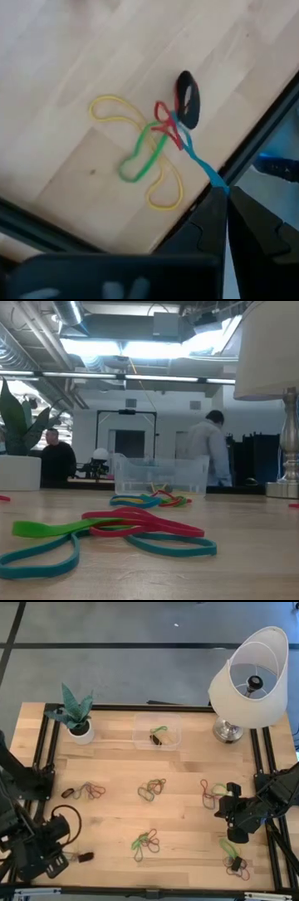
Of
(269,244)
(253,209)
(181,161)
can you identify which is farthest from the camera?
(181,161)

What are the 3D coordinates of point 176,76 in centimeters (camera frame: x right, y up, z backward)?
(2.9, 7.6, -27.7)

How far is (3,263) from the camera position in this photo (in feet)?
0.95

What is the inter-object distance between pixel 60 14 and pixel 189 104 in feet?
0.47

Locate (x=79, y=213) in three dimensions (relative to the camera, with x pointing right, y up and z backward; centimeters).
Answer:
(-7.3, -6.8, -29.8)

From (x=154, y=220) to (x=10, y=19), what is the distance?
23.6 centimetres

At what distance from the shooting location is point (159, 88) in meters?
0.28

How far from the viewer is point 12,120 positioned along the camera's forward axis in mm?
269

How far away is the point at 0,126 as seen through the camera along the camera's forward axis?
26.8cm

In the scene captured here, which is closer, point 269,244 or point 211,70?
point 269,244

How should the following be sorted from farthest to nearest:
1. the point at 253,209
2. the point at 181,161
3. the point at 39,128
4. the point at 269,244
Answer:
the point at 181,161 > the point at 39,128 > the point at 253,209 > the point at 269,244

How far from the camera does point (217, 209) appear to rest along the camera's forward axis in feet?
0.26

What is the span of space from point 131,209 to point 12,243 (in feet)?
0.40

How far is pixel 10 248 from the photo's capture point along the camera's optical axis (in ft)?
0.96

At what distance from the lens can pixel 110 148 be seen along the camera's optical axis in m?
0.29

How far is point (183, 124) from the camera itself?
0.951 ft

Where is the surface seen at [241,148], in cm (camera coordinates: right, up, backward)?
(11.0, 0.1, -30.7)

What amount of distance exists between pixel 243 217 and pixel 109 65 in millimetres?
227

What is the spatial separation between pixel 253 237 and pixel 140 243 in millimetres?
270

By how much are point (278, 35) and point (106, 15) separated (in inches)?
7.21

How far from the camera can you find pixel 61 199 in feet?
0.96

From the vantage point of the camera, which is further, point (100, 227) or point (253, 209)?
point (100, 227)
